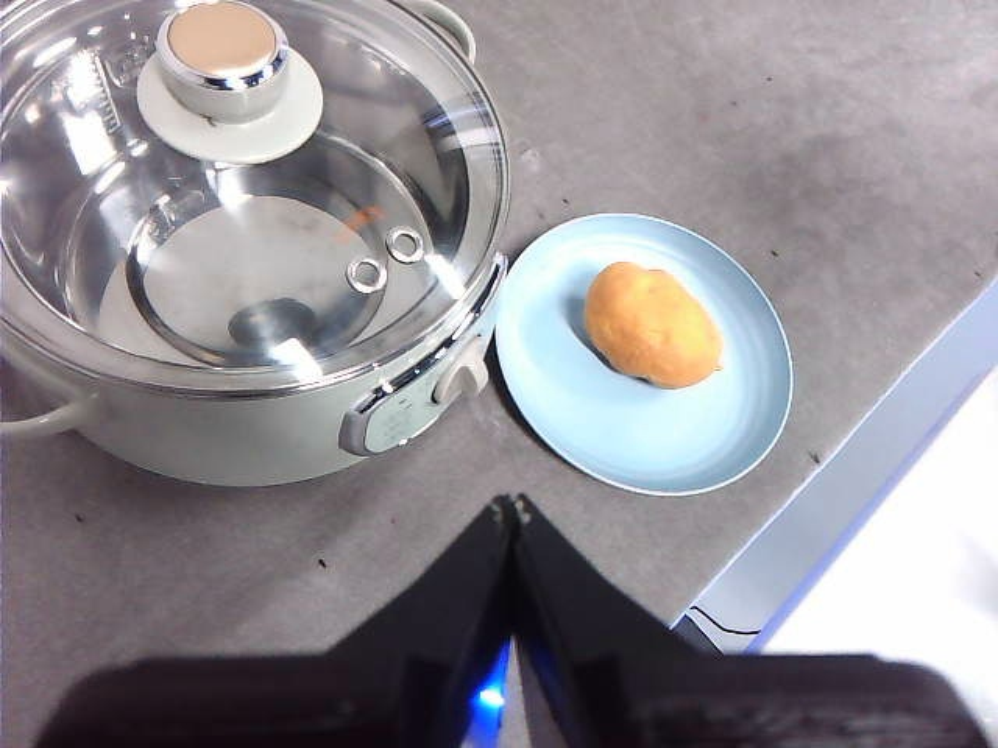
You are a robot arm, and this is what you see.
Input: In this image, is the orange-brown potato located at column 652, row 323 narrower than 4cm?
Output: No.
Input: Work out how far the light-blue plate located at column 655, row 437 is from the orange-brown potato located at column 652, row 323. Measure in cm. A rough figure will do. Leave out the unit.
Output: 7
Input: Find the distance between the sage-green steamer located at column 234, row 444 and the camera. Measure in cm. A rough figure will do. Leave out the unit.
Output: 31
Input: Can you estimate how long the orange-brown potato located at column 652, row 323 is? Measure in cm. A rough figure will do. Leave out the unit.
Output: 9
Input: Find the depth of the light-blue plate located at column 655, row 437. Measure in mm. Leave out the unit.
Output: 441
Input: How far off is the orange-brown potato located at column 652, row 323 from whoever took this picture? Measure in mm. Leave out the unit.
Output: 424
